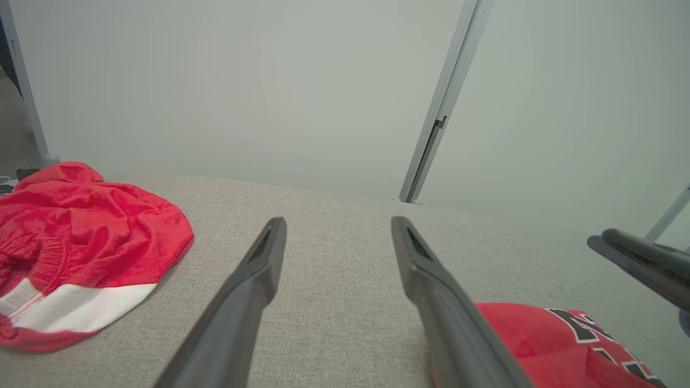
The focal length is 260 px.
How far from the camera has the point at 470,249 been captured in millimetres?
380

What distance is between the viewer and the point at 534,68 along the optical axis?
663 mm

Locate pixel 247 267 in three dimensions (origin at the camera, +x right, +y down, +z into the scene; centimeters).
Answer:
(-2.9, 1.8, 7.7)

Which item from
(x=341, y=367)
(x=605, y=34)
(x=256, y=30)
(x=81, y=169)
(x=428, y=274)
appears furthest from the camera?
(x=605, y=34)

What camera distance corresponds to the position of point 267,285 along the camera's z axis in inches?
3.06

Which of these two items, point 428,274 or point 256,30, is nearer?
point 428,274

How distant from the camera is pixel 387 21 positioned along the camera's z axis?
58.3 centimetres

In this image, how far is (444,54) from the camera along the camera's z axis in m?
0.628

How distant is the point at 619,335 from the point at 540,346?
0.173m

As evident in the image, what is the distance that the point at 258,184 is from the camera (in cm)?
45.9

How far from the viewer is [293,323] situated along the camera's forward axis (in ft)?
0.744

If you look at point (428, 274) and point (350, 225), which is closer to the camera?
point (428, 274)

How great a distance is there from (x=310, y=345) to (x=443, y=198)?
0.731m

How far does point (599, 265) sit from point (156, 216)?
648 mm

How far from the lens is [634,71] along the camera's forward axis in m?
0.672

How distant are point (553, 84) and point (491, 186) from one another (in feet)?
1.032

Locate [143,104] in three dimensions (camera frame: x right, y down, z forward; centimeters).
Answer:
(-48.2, -24.3, 61.9)

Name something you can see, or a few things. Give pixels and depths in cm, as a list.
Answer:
- garment (544, 339): 21.1 cm
